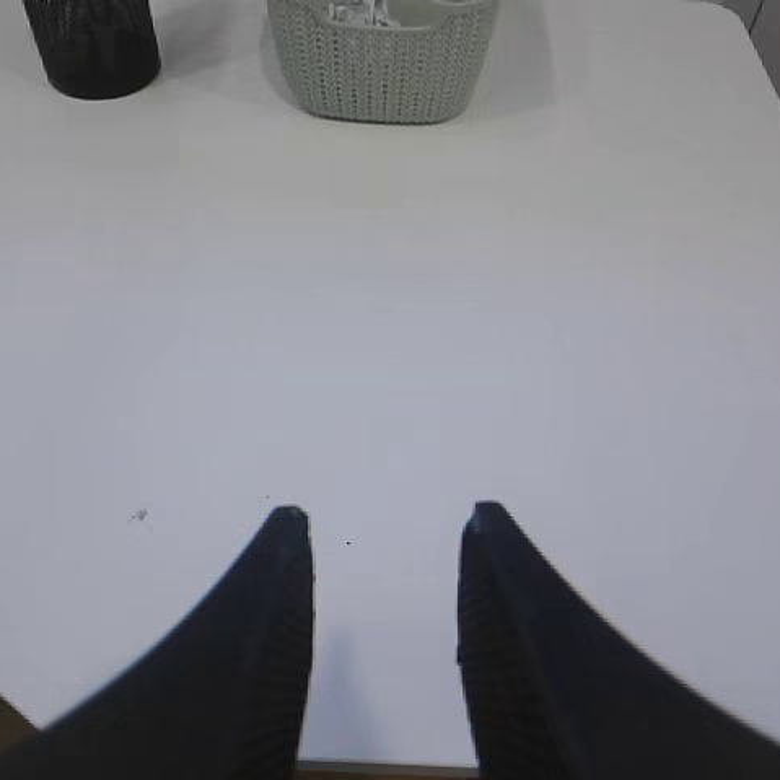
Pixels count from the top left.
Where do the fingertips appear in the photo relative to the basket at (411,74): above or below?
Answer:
The fingertips appear below the basket at (411,74) in the photo.
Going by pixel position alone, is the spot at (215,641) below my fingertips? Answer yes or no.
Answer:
Yes.
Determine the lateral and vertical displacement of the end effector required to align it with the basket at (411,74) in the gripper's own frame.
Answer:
2.6 centimetres to the right and 2.8 centimetres up to line up with the basket at (411,74).
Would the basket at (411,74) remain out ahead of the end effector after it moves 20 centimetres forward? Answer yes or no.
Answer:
Yes.
